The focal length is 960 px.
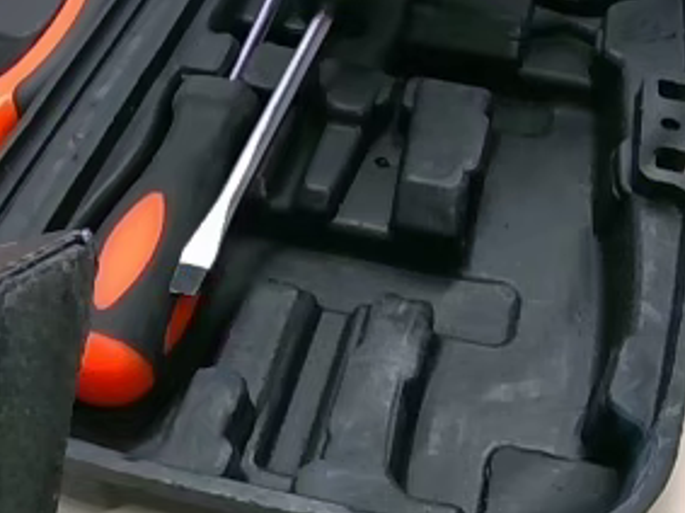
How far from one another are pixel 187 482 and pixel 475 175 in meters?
0.105

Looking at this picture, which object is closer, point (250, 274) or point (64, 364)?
point (64, 364)

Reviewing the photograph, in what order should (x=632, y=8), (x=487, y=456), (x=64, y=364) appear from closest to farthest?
(x=64, y=364) → (x=487, y=456) → (x=632, y=8)

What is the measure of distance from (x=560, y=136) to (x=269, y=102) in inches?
3.32

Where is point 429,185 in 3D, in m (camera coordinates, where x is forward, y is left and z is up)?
(0.228, -0.021, 0.017)

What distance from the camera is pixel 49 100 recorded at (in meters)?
0.233

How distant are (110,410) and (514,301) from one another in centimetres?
9.6

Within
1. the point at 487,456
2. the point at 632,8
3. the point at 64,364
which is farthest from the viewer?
the point at 632,8

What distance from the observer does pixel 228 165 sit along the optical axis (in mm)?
226

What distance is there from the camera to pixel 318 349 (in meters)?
0.213

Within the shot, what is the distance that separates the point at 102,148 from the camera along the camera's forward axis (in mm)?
228

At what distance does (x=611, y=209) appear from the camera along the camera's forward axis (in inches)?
9.18

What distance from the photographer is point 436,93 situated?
9.76 inches

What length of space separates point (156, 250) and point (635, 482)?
0.108 meters

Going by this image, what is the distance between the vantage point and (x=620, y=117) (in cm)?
24.7

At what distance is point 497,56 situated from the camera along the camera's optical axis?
0.269 metres

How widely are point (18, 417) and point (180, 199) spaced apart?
0.140 m

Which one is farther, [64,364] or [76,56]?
[76,56]

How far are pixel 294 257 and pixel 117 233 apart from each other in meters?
0.045

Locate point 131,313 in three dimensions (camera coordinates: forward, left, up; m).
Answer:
(0.194, 0.042, -0.012)

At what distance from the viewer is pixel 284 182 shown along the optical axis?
235 mm

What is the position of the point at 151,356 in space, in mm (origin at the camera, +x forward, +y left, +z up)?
(194, 39, -20)
